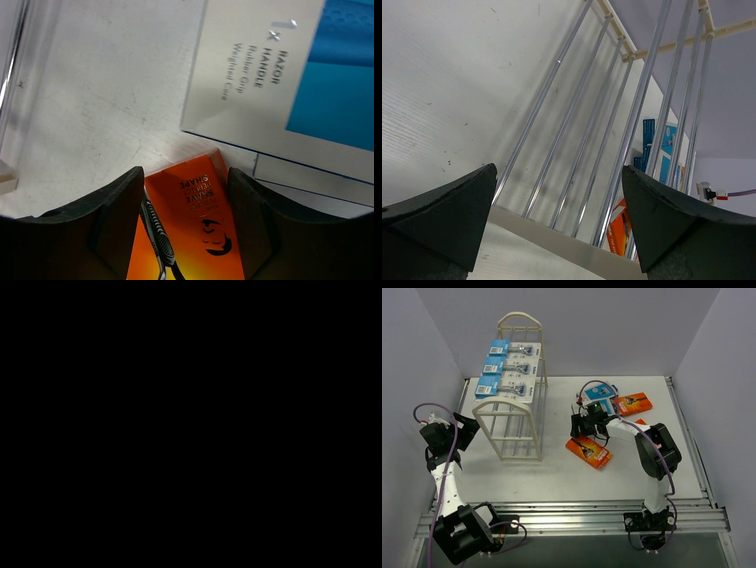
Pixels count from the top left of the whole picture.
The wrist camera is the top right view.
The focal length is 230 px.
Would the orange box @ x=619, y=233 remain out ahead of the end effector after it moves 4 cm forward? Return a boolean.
True
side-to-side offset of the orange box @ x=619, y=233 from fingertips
Right: 11.5 cm
